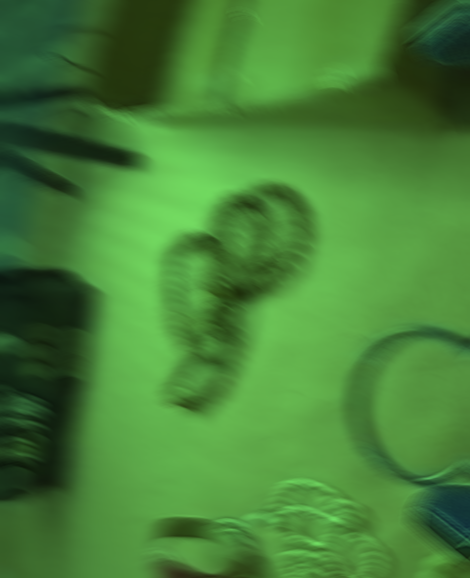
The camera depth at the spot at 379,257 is 22.7 cm.
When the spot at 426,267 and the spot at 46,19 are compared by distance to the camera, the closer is the spot at 426,267.
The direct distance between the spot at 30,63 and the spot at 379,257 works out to 77.1 cm.
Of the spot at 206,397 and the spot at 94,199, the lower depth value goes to the spot at 206,397.
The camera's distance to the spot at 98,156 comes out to 40.7 cm.
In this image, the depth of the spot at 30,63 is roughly 75.3 cm.
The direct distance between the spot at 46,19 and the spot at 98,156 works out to 53.3 cm.
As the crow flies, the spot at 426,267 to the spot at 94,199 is 34.1 cm.
